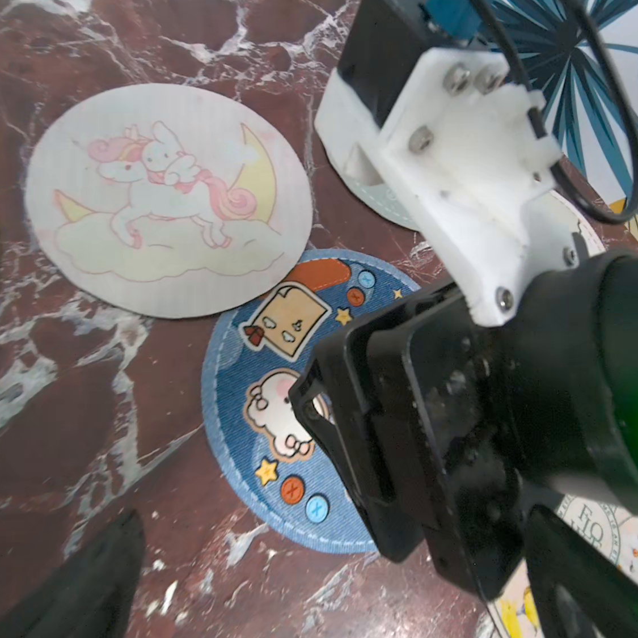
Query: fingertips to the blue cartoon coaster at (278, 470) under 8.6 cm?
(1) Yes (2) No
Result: 2
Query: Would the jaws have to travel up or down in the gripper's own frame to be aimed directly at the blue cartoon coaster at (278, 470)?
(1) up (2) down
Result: 2
